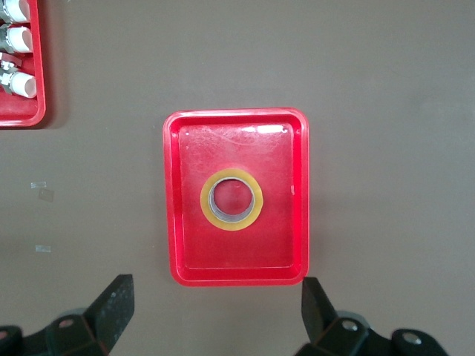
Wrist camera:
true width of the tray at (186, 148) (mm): 265
